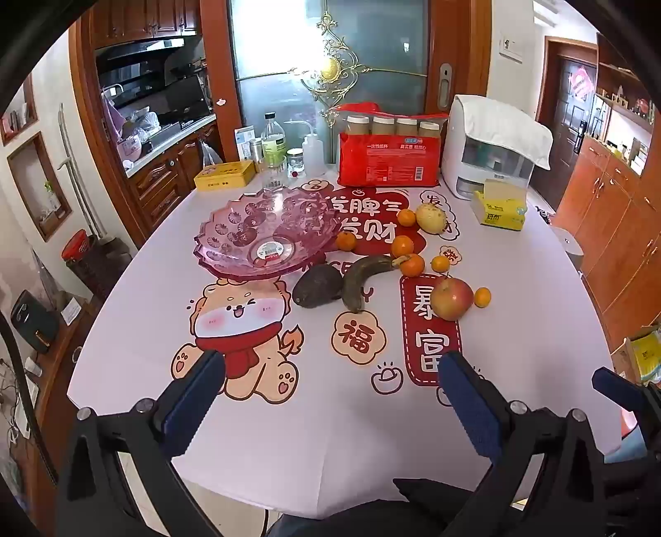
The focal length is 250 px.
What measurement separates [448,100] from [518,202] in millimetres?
377

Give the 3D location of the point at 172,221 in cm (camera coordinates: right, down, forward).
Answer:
(-44.3, -16.7, 60.7)

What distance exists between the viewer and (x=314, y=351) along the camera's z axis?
0.355 metres

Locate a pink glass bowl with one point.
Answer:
[231, 236]

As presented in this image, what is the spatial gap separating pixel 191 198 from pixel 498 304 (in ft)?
2.812

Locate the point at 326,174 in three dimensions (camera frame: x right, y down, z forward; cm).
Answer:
(-0.8, -32.3, 72.5)

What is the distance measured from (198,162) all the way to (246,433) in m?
2.014

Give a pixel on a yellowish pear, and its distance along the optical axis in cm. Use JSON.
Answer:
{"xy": [432, 218], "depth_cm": 48.8}

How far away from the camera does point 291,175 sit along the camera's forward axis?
72.8 centimetres

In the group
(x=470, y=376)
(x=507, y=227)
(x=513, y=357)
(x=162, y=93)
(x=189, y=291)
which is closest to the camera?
(x=470, y=376)

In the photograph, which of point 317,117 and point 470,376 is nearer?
point 470,376

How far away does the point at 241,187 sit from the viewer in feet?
2.284

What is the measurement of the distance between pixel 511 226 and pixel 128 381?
901mm

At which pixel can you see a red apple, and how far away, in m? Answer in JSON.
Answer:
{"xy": [452, 298], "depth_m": 0.346}

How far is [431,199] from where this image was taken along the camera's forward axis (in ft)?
2.042

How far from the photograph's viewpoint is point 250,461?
250mm

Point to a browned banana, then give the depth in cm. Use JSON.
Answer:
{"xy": [353, 281], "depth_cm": 40.4}

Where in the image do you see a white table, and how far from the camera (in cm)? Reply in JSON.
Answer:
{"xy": [331, 455], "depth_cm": 25.8}

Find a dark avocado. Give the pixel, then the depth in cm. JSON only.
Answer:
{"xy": [317, 286], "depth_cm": 38.0}

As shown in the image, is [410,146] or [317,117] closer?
[410,146]

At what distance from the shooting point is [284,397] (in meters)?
0.310

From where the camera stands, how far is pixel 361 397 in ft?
1.007

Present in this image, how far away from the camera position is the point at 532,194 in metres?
2.207
